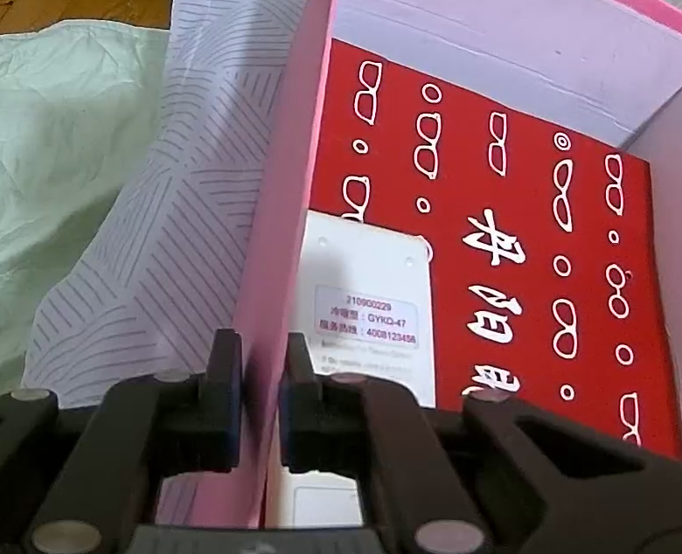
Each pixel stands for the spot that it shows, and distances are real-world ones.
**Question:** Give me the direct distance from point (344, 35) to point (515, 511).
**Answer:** 256 mm

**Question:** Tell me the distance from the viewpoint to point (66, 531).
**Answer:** 59 mm

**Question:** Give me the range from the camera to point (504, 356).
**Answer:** 253 mm

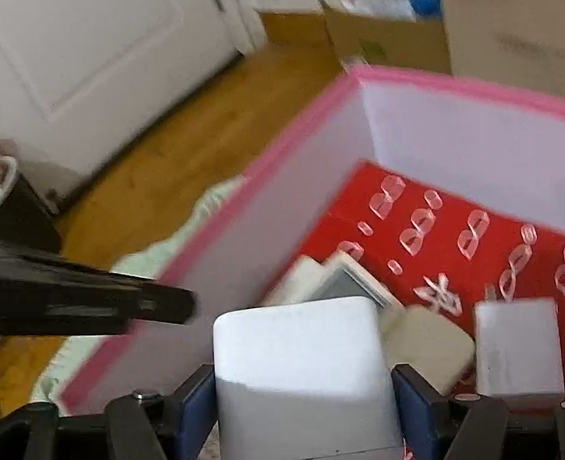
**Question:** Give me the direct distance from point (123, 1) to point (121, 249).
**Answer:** 676 mm

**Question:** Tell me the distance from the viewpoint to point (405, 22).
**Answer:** 789 mm

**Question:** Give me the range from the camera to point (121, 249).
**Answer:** 1014 mm

